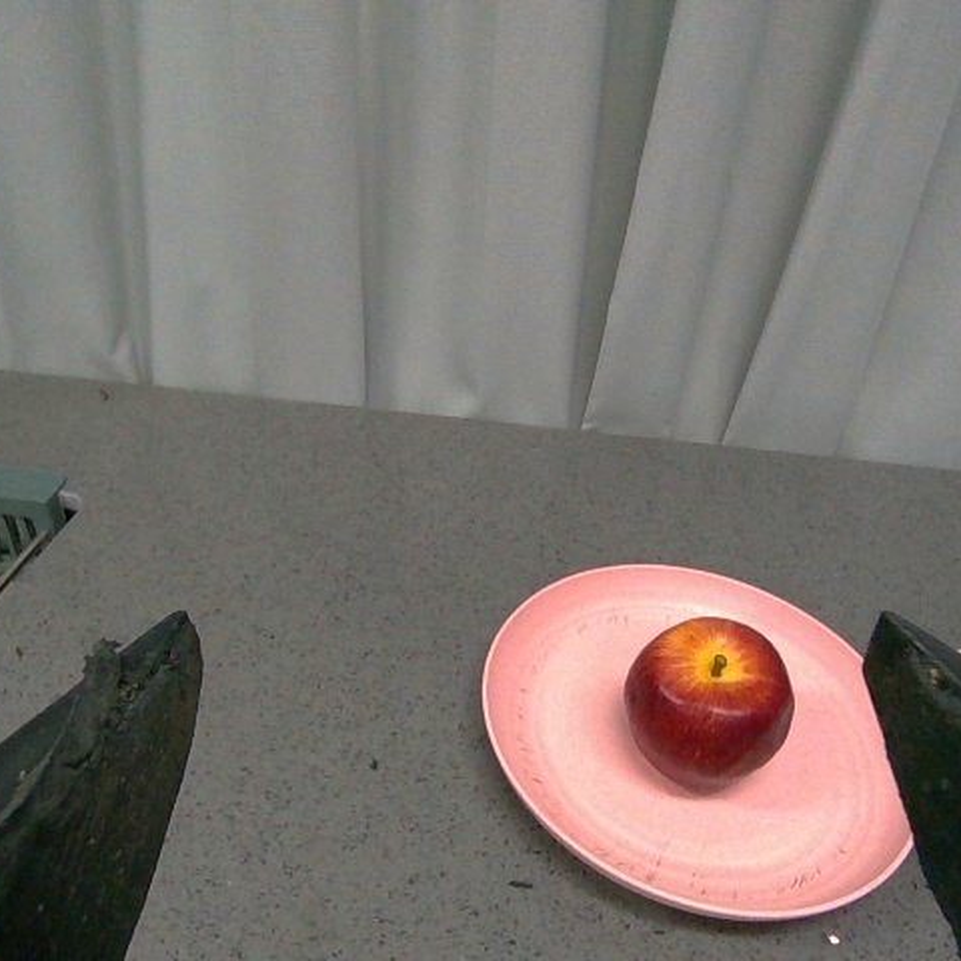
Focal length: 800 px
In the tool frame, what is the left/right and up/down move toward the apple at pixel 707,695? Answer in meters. 0.111 meters right, then 0.205 meters down
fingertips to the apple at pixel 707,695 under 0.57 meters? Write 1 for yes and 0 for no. 1
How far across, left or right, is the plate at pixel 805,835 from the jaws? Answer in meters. 0.165 meters right
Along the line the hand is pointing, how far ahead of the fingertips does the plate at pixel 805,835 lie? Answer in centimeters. 17.5 centimeters
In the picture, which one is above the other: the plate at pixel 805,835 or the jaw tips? the jaw tips
